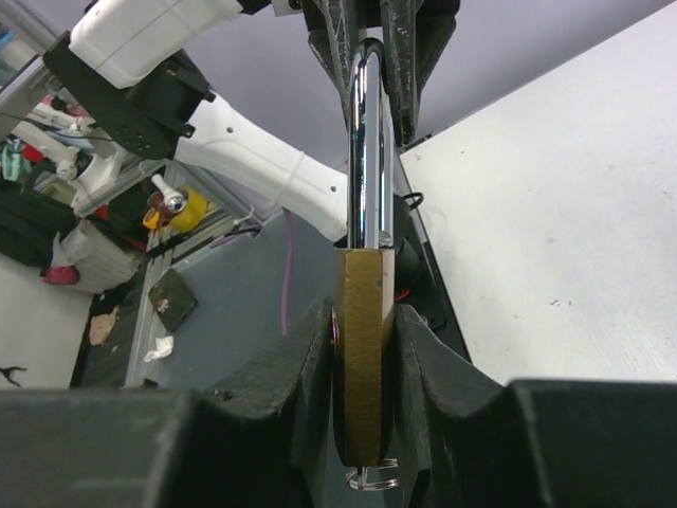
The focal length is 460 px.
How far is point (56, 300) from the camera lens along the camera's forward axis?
2462mm

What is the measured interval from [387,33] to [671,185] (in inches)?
19.91

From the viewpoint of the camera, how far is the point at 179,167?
750 millimetres

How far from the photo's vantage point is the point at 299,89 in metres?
0.707

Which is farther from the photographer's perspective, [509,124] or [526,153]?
[509,124]

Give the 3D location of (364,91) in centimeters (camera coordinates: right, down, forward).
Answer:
(0.7, -4.3, 12.1)

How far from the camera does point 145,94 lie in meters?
0.425

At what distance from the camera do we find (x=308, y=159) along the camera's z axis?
495 millimetres

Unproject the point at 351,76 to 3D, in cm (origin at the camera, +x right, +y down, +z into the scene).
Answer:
(0.4, -4.8, 12.5)

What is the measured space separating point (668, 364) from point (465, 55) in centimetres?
51.4

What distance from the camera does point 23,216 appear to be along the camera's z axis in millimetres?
2207

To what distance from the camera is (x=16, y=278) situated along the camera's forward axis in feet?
7.613

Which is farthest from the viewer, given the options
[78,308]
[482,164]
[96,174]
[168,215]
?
[78,308]

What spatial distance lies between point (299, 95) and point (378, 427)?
0.676 m

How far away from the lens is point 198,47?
64.5 cm

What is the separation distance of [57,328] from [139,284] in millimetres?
430

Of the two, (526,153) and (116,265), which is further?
(116,265)
